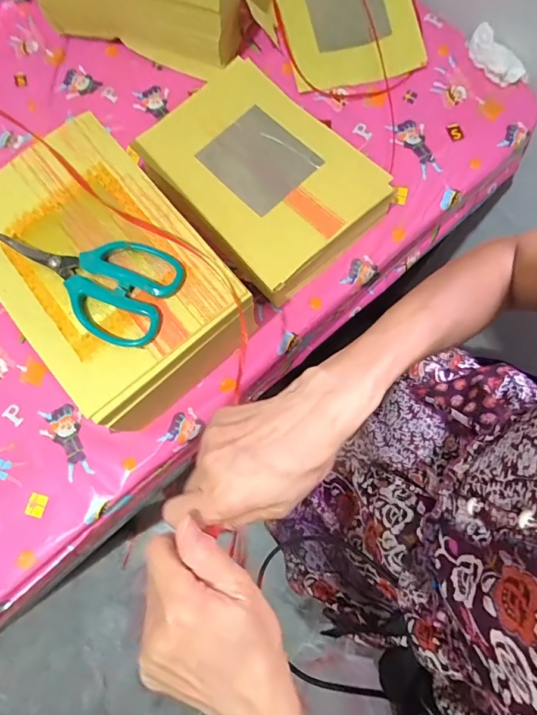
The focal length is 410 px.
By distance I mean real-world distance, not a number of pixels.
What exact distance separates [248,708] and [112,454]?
0.253 m

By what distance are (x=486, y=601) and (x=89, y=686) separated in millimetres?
1223

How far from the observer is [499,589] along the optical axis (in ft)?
0.808

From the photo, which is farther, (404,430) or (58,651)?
(58,651)

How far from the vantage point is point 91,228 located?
1.161 feet

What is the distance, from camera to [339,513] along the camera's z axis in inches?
19.60

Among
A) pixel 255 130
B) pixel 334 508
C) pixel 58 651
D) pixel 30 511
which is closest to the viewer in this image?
pixel 30 511

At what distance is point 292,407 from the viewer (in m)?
0.266

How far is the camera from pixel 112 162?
0.368 meters

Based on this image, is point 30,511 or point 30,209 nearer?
point 30,209

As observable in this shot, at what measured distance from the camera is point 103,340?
329 mm

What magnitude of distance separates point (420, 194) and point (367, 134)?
10.0 cm

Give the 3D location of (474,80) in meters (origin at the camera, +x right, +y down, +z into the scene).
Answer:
(0.244, -0.328, 0.489)

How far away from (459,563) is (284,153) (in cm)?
40.7

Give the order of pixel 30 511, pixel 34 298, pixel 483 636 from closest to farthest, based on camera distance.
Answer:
pixel 483 636
pixel 34 298
pixel 30 511

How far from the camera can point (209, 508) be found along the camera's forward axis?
9.87 inches

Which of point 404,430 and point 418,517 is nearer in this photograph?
point 418,517

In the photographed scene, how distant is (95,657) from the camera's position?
3.540ft

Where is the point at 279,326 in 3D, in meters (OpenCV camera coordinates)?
(0.012, -0.033, 0.432)

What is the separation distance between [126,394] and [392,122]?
428mm

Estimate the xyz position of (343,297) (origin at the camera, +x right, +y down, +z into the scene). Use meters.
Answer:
(0.081, -0.065, 0.448)

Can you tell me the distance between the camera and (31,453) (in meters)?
0.416

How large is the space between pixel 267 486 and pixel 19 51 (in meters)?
0.642
